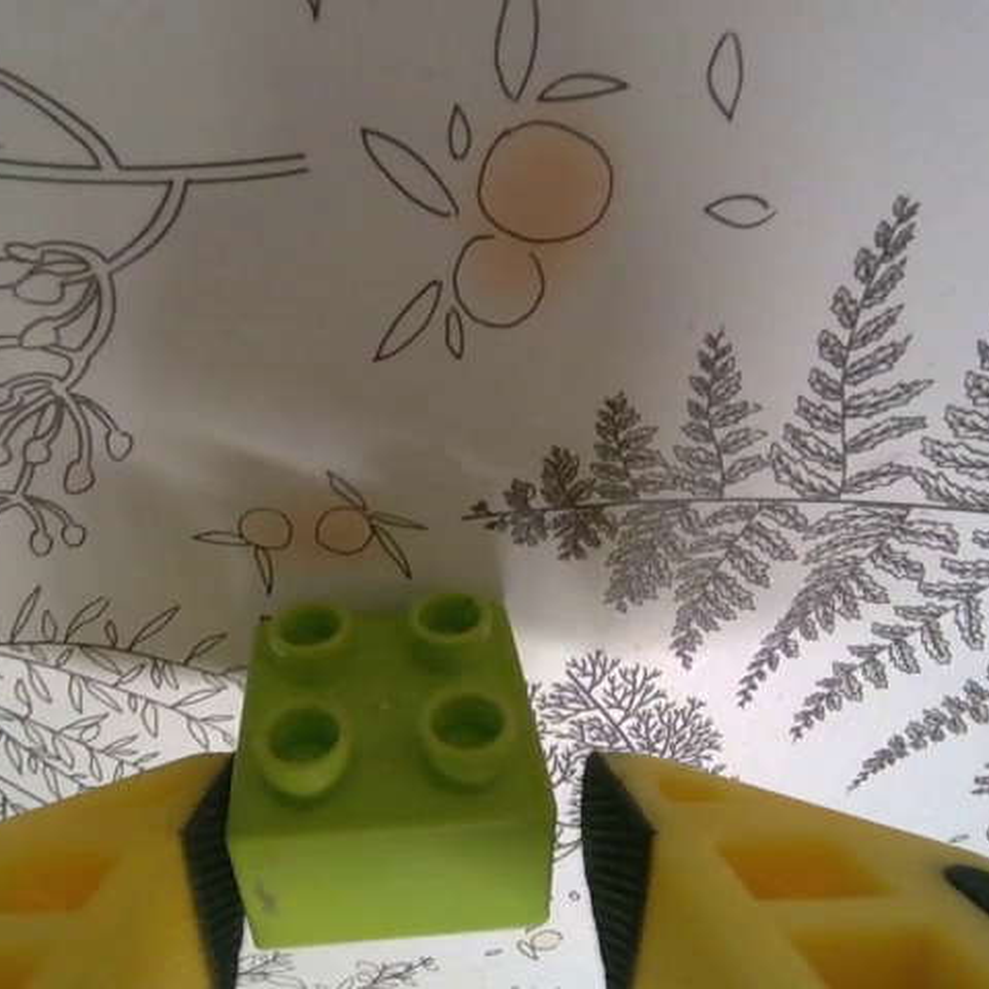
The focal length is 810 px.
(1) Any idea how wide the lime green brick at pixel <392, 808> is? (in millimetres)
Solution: 31
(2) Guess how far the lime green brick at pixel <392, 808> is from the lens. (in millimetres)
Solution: 76
